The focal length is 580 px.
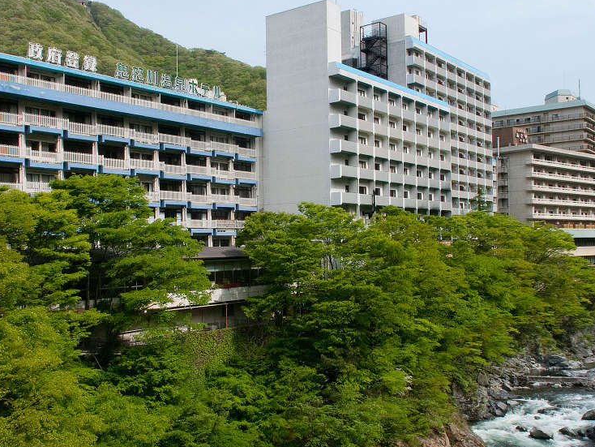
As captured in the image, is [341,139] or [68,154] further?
[341,139]

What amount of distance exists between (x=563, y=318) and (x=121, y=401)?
4763cm

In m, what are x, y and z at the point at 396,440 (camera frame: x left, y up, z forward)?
(-4.76, -10.37, 27.31)

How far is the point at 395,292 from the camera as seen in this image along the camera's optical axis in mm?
31707

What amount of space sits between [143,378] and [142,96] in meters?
27.2

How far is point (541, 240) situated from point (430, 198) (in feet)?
42.4

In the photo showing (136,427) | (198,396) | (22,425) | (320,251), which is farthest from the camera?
(320,251)

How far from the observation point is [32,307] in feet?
66.0

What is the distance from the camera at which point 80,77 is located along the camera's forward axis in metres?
40.7

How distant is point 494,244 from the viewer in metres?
52.3

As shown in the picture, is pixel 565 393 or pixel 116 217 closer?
pixel 116 217

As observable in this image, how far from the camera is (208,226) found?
46.6 m

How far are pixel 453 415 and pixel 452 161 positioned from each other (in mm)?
41572

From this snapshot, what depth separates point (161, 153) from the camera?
4590 centimetres

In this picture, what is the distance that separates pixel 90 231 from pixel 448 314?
75.0ft

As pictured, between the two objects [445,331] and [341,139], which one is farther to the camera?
[341,139]

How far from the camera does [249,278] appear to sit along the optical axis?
35.0 m

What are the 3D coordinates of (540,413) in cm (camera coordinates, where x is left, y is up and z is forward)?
(-1634, -1277, 3823)

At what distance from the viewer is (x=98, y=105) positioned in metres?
40.3

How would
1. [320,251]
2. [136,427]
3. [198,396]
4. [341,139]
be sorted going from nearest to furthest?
[136,427] < [198,396] < [320,251] < [341,139]

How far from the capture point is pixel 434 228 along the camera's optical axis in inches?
1679

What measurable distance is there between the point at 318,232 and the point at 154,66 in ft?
152

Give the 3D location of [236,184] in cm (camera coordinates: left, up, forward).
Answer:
(531, 337, 5061)
